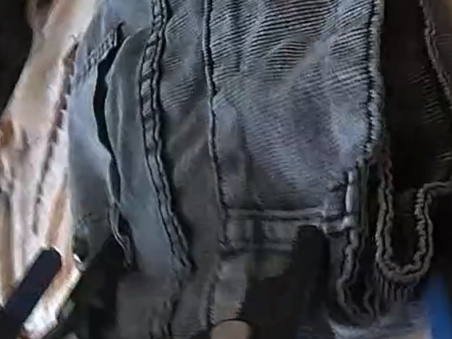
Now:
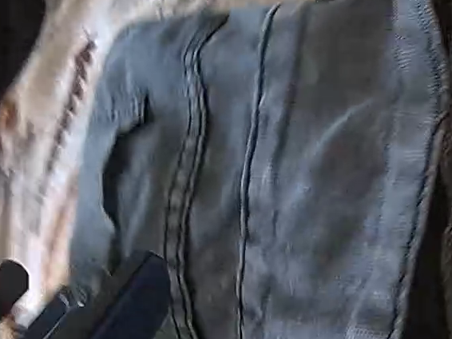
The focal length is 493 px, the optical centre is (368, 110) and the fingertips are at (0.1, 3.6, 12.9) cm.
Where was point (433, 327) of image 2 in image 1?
[444, 131]
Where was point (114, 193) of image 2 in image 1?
[103, 120]
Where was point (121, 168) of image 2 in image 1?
[104, 94]
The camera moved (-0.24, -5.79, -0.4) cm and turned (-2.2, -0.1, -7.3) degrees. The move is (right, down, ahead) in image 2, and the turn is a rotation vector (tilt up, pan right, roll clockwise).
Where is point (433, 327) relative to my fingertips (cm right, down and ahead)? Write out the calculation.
Match in image 1: (444, 131)
Lens distortion: too large to triangulate
Estimated depth: about 13.4 cm
Right of the camera: about 1.9 cm
Down from the camera: about 6.4 cm
From the fingertips = (right, down, depth) - fingertips = (1.9, 6.4, 13.4) - (0.1, 3.6, 12.9) = (1.8, 2.8, 0.5) cm
Would the fingertips close on that exact spot? no
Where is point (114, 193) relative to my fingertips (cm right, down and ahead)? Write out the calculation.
Match in image 1: (103, 120)
Lens distortion: too large to triangulate
Estimated depth: about 21.8 cm
Right of the camera: about -12.6 cm
Down from the camera: about 4.1 cm
From the fingertips = (right, down, depth) - fingertips = (-12.6, 4.1, 21.8) - (0.1, 3.6, 12.9) = (-12.7, 0.5, 8.9) cm
Would the fingertips close on that exact spot? no
